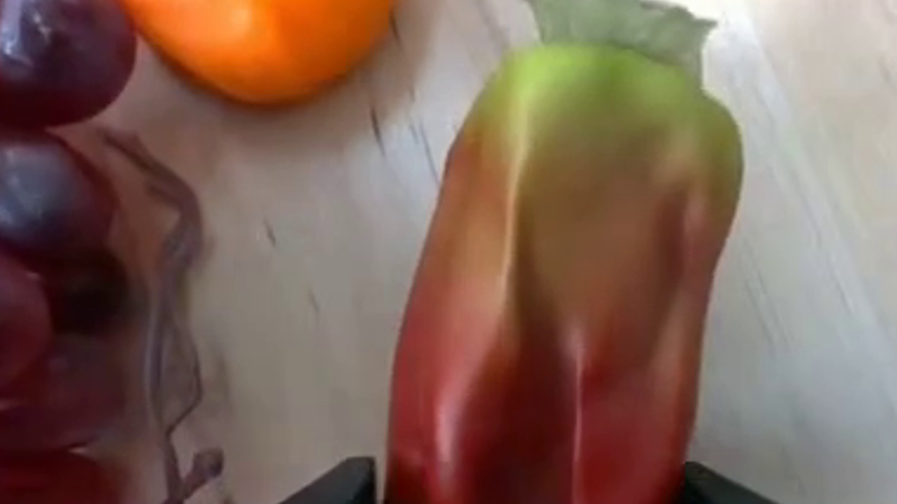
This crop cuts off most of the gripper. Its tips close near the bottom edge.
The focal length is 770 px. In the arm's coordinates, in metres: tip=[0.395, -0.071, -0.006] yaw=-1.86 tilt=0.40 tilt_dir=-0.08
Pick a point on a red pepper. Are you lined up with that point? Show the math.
Red pepper: at (545, 380)
Spot straight below the gripper: (534, 497)
Offset right in the picture ~ 0.001 m
Offset up in the picture ~ 0.016 m
Picture right, in the arm's axes = (cos(yaw), sin(yaw)) = (cos(-1.86), sin(-1.86)) = (-0.285, -0.958)
Picture up, in the arm's axes = (-sin(yaw), cos(yaw)) = (0.958, -0.285)
Move = offset right * picture right + offset up * picture up = 0.001 * (-0.285, -0.958) + 0.016 * (0.958, -0.285) = (0.015, -0.006) m
Goal = tip + move = (0.395, -0.071) + (0.015, -0.006) = (0.410, -0.077) m
Length of the move = sqrt(0.015**2 + (-0.006)**2) = 0.016 m
Lined up (within 0.02 m)? 0.016 < 0.02, so yes
